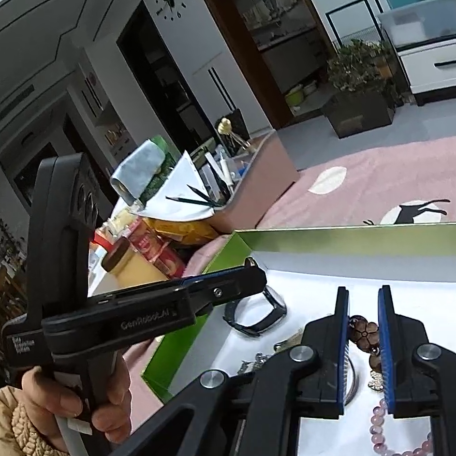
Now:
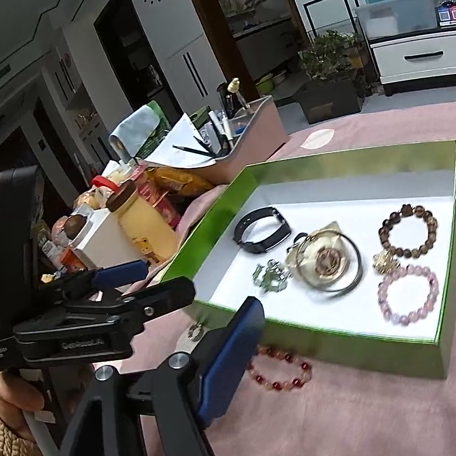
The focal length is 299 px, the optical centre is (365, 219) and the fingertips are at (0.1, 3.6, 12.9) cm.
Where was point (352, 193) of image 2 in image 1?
[359, 270]
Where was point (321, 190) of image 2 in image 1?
[323, 263]
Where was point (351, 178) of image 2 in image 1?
[357, 256]
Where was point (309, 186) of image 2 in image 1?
[309, 259]
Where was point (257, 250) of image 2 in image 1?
[250, 333]
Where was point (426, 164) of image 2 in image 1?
[446, 248]
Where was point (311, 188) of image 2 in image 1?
[312, 261]
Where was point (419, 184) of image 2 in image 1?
[437, 266]
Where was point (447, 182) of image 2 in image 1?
out of view
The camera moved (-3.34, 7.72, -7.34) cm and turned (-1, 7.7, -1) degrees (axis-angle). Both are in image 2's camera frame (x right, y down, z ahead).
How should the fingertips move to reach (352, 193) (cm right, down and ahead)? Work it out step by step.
Match in image 1: (359, 270)
Lens distortion: small
With the camera's turn undone = (359, 270) rotated by (1, -7.7, 1) degrees = (318, 265)
Shift in y = 265 - 193 = 72 px
Pixels from centre = 265 - 219 = 46 px
Depth = (focal length * move down - pixels from centre * move ahead) / shift = (299 * 7.72 - 46 * (-7.34)) / 72 = (2308.28 - (-337.64)) / 72 = 2645.92 / 72 = 36.7 cm
Right of the camera = (x - centre x) * depth / focal length = (352 - 365) * 36.7 / 299 = -1.6 cm
Down from the camera = (y - centre y) * depth / focal length = (193 - 219) * 36.7 / 299 = -3.2 cm
Offset = (right, down, depth) - fingertips = (-1.6, -3.2, 36.7) - (0.1, 3.6, 12.9) = (-1.7, -6.8, 23.8) cm
Between the fingers? no
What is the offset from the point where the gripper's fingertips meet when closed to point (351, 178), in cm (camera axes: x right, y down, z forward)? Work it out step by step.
Match in image 1: (357, 256)
Lens distortion: small
With the camera's turn undone = (357, 256) rotated by (1, -7.7, 1) degrees = (316, 251)
Shift in y = 251 - 178 = 73 px
Pixels from centre = 251 - 219 = 32 px
Depth = (focal length * move down - pixels from centre * move ahead) / shift = (299 * 7.72 - 32 * (-7.34)) / 73 = (2308.28 - (-234.88)) / 73 = 2543.16 / 73 = 34.8 cm
Right of the camera = (x - centre x) * depth / focal length = (351 - 365) * 34.8 / 299 = -1.6 cm
Down from the camera = (y - centre y) * depth / focal length = (178 - 219) * 34.8 / 299 = -4.8 cm
Offset = (right, down, depth) - fingertips = (-1.6, -4.8, 34.8) - (0.1, 3.6, 12.9) = (-1.7, -8.4, 21.9) cm
Between the fingers? no
